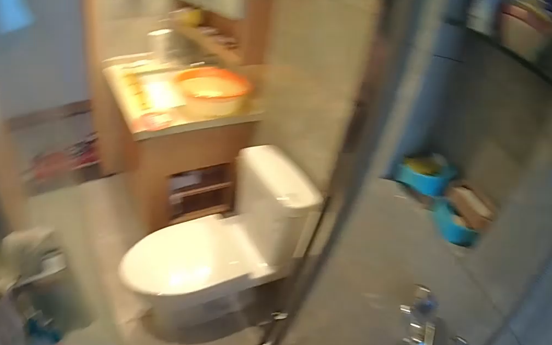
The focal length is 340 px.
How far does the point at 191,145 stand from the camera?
1.570 meters

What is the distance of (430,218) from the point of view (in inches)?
25.36

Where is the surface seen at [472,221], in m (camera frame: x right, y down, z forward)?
(0.405, 0.081, 0.594)

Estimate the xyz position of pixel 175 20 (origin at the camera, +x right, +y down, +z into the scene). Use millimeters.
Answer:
(-492, -827, 1605)

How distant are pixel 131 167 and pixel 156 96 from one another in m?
0.744

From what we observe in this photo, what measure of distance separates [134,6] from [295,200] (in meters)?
1.287

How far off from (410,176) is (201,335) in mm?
1184

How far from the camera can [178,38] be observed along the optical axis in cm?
165.5

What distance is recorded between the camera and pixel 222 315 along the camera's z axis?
1.426m

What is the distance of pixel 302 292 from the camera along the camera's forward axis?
3.434 ft

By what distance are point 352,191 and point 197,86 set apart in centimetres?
94.2

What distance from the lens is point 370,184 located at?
2.513 ft

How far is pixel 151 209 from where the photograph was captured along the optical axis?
5.833 ft

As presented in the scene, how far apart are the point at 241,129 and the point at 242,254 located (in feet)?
1.879

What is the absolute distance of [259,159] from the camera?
50.49 inches

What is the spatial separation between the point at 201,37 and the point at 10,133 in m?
1.079

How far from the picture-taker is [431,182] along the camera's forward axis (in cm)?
68.5

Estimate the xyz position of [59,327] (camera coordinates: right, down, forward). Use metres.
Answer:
(-0.425, 0.306, 0.515)
